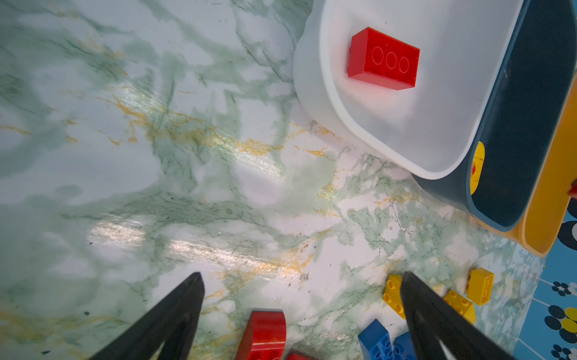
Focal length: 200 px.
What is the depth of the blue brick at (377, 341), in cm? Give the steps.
True size ≈ 3.5 cm
Endpoints: (361, 346), (389, 338)
Size in the image = √((389 − 361)² + (346 − 338)²) = 29 px
Depth = focal length × true size / size in the image = 200 × 3.5 / 29 = 24.1 cm
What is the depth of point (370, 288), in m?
0.244
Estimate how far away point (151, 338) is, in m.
0.065
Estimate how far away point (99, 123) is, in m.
0.117
